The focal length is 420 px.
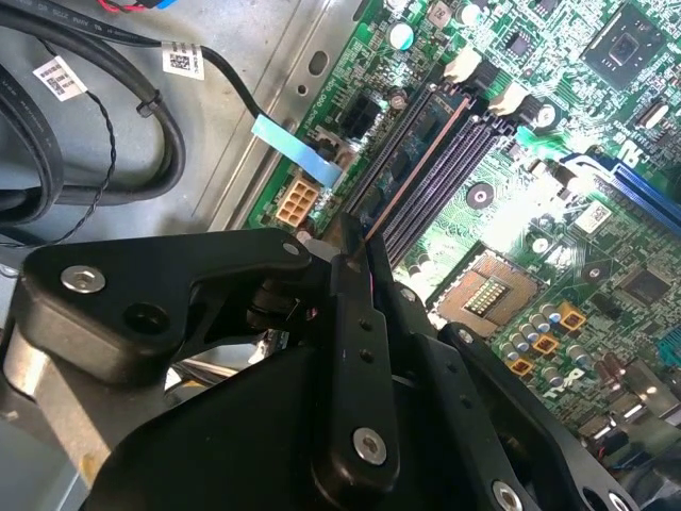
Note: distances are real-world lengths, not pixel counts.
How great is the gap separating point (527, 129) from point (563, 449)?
0.409ft

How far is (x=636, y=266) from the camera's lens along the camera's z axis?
0.661 ft

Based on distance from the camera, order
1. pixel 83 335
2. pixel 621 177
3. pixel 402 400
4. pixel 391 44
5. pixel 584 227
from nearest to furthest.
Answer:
pixel 83 335
pixel 402 400
pixel 391 44
pixel 621 177
pixel 584 227

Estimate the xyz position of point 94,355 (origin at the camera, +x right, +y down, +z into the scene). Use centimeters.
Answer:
(-3.8, 1.5, 6.4)

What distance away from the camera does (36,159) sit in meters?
0.146

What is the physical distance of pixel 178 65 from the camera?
0.141 metres

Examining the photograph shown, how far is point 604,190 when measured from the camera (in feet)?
0.594

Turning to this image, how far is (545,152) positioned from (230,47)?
0.132m

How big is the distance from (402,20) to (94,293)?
0.133 m

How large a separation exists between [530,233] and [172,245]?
0.159 meters

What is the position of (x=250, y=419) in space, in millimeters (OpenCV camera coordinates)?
(-14, 26, 67)

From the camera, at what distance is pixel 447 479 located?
0.221ft

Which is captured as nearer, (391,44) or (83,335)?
(83,335)

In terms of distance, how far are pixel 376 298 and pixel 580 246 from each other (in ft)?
0.411

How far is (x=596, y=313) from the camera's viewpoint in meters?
0.215

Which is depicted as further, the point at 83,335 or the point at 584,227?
the point at 584,227

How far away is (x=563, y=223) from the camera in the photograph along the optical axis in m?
0.189

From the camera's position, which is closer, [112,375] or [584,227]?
[112,375]

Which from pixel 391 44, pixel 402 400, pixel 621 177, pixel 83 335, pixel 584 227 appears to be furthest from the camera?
pixel 584 227

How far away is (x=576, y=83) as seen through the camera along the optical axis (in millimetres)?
159

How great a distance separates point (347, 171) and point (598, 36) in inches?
4.04

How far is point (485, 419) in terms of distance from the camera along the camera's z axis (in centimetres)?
7.9

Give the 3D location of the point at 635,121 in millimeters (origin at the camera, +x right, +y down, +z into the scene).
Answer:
(118, -53, 166)
